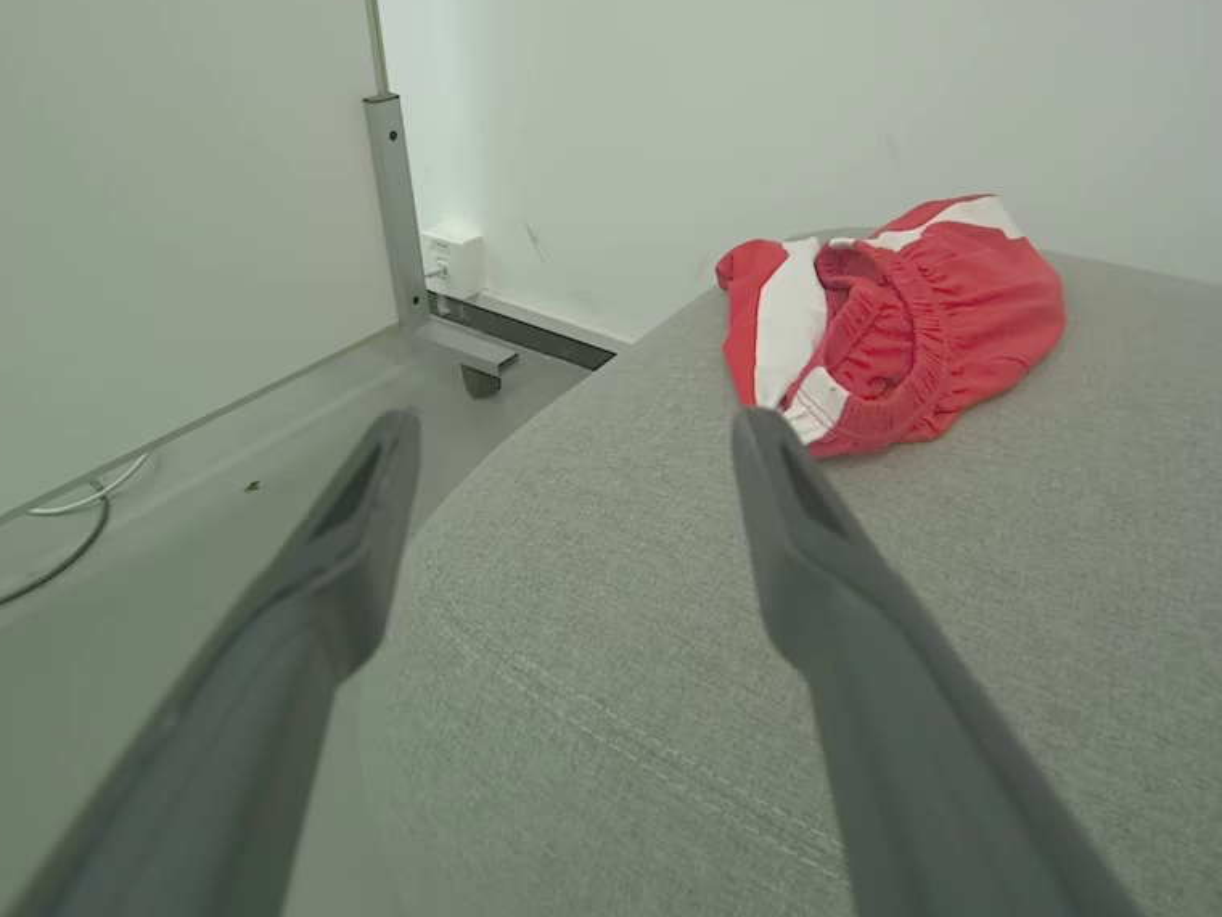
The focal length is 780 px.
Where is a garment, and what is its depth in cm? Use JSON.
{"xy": [891, 324], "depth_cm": 37.9}
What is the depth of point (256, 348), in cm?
89.4
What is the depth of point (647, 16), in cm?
81.3
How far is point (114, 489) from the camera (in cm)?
88.9
